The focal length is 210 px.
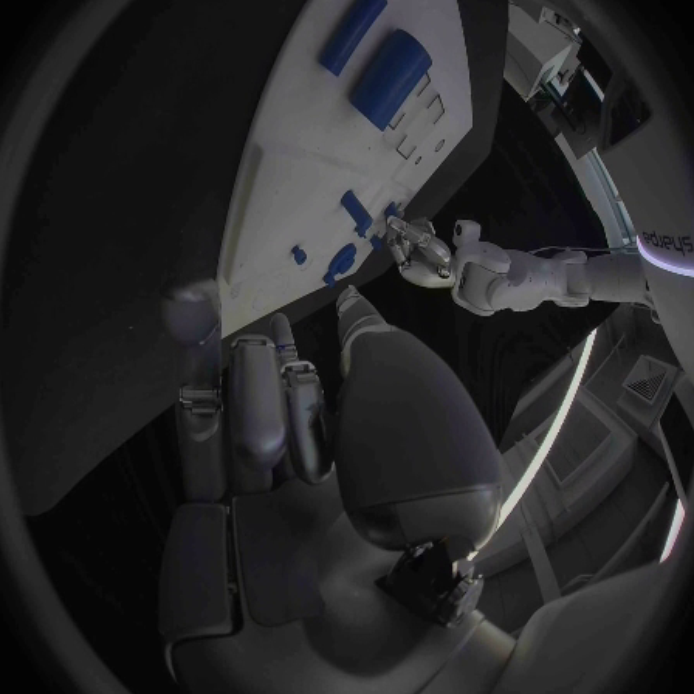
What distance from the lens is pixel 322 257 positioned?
1.020 feet

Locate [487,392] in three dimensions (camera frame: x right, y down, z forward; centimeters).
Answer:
(66.6, 17.2, 85.3)

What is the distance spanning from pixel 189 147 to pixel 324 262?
0.261 meters

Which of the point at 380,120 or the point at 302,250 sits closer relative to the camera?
the point at 380,120

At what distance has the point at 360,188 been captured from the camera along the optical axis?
20.7cm

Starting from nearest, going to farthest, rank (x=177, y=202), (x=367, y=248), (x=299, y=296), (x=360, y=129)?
1. (x=177, y=202)
2. (x=360, y=129)
3. (x=299, y=296)
4. (x=367, y=248)

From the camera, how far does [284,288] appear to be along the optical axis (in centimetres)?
29.8

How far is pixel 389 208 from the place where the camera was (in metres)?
0.321

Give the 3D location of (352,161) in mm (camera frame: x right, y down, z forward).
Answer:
(7, -151, 180)

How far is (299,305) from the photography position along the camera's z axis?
42.2cm

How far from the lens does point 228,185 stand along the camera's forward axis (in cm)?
11.7

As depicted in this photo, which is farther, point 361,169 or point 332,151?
point 361,169

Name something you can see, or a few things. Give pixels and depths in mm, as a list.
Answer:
- board (305,166): 133 mm

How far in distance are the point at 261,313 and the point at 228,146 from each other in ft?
0.723

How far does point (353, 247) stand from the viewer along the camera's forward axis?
353 mm

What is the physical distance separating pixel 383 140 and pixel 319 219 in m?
0.100

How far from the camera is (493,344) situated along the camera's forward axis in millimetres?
800

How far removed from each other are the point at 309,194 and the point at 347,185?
50 millimetres
